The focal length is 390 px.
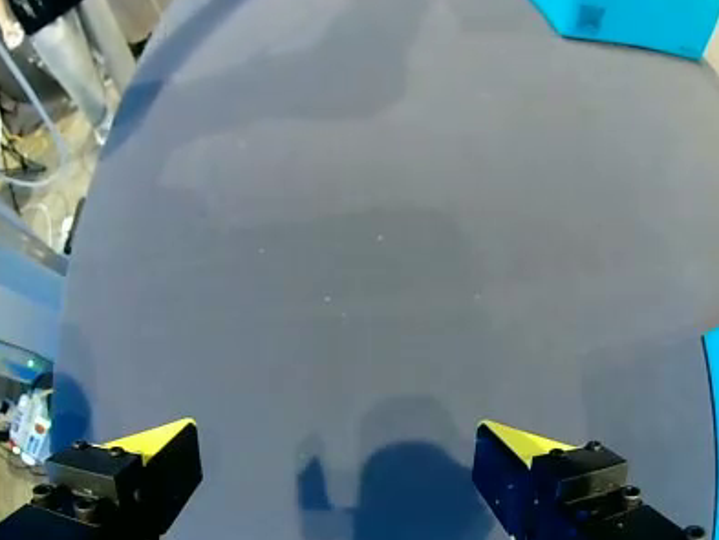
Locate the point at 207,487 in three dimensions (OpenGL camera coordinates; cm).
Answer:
(-11.9, -17.2, -25.2)

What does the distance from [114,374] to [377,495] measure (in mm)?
259

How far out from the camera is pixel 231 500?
0.810 ft

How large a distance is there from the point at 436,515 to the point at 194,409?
20.6cm

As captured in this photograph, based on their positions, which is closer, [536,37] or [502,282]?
[502,282]

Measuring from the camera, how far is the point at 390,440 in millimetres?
254

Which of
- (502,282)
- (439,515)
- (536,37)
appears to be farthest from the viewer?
(536,37)

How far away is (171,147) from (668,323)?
546mm

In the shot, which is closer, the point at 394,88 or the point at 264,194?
the point at 264,194

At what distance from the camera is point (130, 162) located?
40.3 centimetres

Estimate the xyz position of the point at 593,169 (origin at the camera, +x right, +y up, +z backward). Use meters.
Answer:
(0.230, 0.100, -0.319)

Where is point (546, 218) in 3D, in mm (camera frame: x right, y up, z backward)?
(162, 46, -305)

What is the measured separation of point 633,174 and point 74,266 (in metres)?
0.616

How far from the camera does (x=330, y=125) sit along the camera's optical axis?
0.374 metres

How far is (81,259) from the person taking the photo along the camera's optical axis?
35.6 cm

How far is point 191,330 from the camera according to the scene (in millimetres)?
306

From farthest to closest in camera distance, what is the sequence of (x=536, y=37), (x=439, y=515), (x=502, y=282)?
(x=536, y=37)
(x=502, y=282)
(x=439, y=515)

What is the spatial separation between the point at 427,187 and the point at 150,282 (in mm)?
272

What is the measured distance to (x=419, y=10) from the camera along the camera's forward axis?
449 mm

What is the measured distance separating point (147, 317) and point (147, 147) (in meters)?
0.227

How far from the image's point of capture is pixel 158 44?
0.521m

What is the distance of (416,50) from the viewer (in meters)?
0.410
